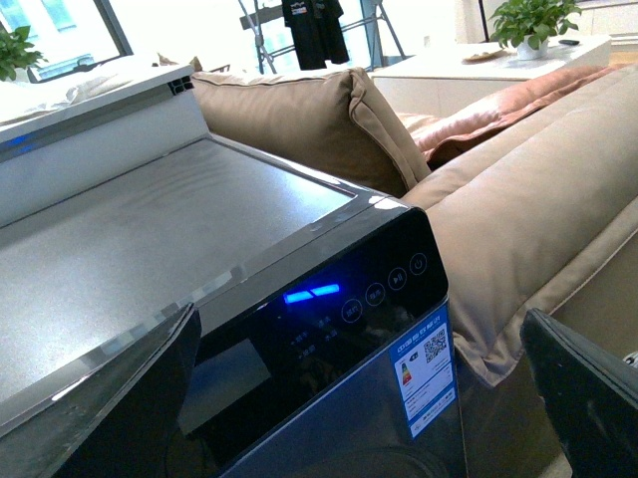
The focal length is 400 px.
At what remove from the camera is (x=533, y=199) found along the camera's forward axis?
52.5 centimetres

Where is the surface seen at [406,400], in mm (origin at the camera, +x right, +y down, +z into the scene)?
(83, 147, 374)

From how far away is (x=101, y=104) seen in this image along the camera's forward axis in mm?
610

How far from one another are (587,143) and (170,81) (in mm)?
675

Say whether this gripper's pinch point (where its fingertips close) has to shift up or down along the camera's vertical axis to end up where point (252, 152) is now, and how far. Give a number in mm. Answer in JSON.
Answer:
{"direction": "up", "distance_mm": 149}

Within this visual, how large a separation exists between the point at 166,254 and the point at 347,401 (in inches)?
8.38

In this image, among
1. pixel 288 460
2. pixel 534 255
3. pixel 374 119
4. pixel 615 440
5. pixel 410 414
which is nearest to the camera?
pixel 615 440

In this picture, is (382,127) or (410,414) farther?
(382,127)

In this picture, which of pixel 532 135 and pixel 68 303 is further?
pixel 532 135

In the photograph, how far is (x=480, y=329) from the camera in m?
0.438

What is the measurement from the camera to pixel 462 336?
0.428m

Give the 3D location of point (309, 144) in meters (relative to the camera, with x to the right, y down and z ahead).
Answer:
(-0.016, -0.183, 0.727)

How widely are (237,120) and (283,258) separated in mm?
664

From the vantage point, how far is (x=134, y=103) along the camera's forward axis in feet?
2.143

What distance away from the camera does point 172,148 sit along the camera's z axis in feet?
2.285

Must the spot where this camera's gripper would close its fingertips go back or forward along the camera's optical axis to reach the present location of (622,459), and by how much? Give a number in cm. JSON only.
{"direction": "back", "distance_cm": 3.0}

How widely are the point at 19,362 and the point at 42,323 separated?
0.047 m

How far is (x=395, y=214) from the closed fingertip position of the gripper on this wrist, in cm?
22.9

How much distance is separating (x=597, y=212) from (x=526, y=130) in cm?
26.1

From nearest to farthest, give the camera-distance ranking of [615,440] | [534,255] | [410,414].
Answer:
[615,440]
[410,414]
[534,255]

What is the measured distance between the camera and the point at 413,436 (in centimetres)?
40.0

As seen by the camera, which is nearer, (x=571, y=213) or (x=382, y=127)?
(x=571, y=213)

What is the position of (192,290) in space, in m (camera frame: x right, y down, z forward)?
(-0.098, 0.035, 0.309)

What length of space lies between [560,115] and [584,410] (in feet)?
2.844

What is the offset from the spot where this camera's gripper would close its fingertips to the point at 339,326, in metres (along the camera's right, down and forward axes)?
(0.005, 0.043, 0.199)

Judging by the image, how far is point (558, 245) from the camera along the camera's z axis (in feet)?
1.653

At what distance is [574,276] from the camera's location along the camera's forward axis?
0.503 meters
